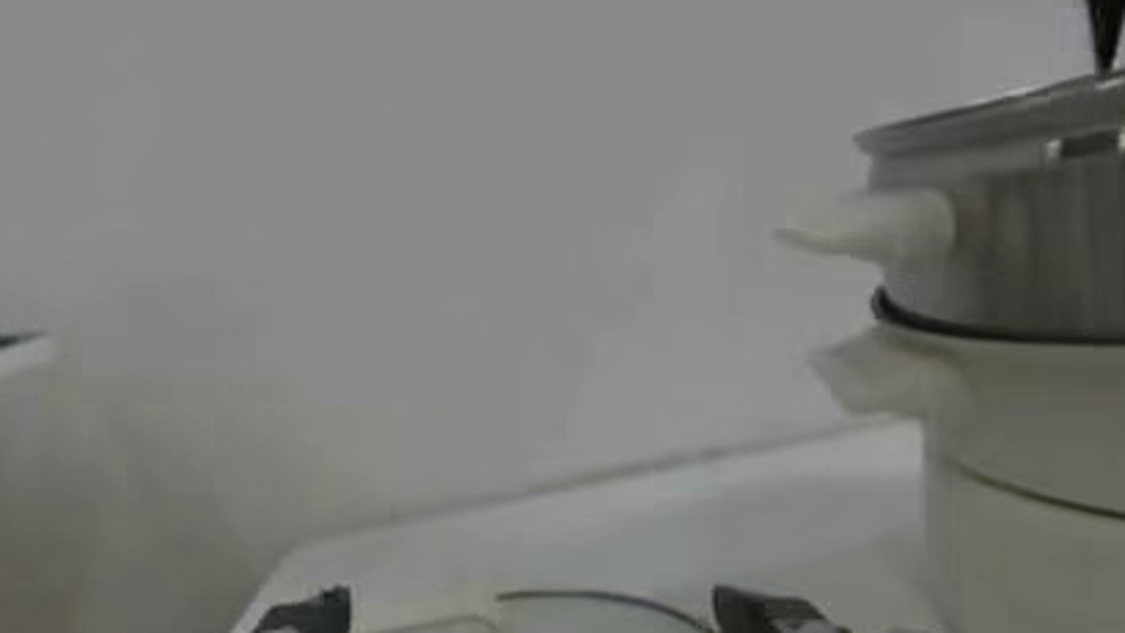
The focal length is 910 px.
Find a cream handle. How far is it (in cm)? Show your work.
Position in the image: (892, 229)
Edges: (779, 228), (955, 228)
Size in pixels = 955 − 779 = 176 px
True size ≈ 6.0 cm
Distance = focal length × true size / size in pixels = 910 × 6.0 / 176 = 31.0 cm
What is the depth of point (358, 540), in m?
0.706
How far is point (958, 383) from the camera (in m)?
0.309
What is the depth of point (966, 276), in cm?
30.3
